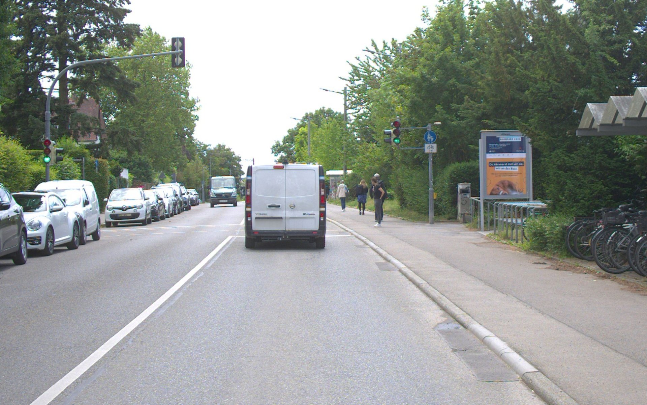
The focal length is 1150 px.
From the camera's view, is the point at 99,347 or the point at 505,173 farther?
the point at 505,173

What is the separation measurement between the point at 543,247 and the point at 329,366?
15.4 meters

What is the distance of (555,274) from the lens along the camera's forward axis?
18130 mm

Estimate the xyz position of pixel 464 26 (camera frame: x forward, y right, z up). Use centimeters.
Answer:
(4388, 543, 647)

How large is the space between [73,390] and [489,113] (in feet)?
94.3

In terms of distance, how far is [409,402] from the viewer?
26.4 feet

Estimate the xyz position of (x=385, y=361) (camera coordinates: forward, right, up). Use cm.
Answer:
(999, 56, -140)

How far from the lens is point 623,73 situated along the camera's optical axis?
76.4 feet

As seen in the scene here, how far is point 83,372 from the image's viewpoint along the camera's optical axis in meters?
9.19

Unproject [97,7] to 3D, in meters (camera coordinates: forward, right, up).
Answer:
(77.30, -15.00, 12.65)

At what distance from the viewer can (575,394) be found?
809cm

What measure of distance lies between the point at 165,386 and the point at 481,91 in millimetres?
28705

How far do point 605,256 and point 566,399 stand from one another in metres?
10.2

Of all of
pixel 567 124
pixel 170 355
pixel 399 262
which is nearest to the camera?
pixel 170 355

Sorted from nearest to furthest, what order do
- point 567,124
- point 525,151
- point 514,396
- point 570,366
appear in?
point 514,396 → point 570,366 → point 567,124 → point 525,151

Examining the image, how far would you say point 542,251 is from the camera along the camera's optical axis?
23.9 meters

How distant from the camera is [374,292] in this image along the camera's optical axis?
15939mm

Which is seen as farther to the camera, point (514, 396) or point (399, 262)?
point (399, 262)

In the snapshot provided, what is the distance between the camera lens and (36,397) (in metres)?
8.07

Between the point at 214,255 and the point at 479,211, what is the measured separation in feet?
62.4

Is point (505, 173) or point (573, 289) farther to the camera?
point (505, 173)

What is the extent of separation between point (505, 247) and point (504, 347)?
1526 cm

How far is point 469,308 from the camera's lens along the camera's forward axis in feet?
44.3
